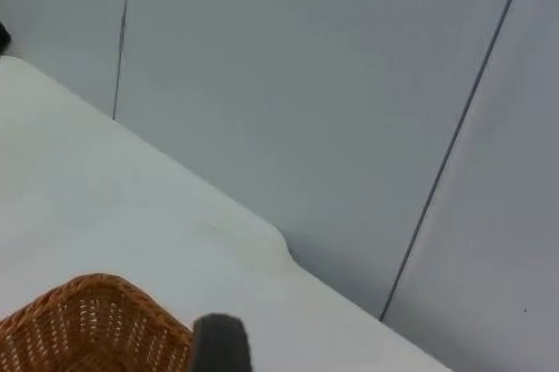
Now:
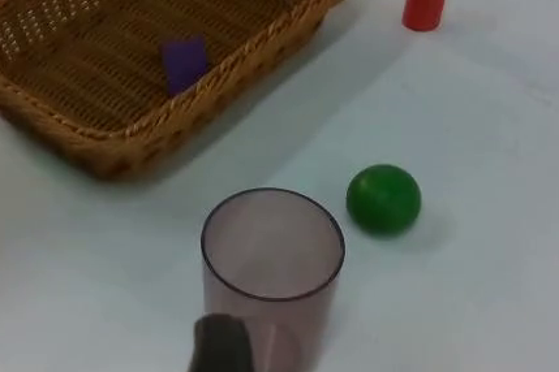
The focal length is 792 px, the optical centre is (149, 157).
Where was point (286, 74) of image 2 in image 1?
out of view
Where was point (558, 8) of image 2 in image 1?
out of view
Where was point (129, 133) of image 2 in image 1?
out of view
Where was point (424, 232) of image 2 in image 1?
out of view
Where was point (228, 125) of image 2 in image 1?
out of view
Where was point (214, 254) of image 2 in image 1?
out of view
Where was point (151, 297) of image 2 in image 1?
out of view
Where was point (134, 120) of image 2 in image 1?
out of view
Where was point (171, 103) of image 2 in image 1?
out of view
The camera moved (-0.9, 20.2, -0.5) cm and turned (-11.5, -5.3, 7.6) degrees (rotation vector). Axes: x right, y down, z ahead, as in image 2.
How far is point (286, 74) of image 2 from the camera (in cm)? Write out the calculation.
Same point in image 1: out of view, so can't triangulate
Depth ~ 61.8 cm
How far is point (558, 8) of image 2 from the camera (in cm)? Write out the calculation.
Same point in image 1: out of view, so can't triangulate
Depth ~ 66.8 cm
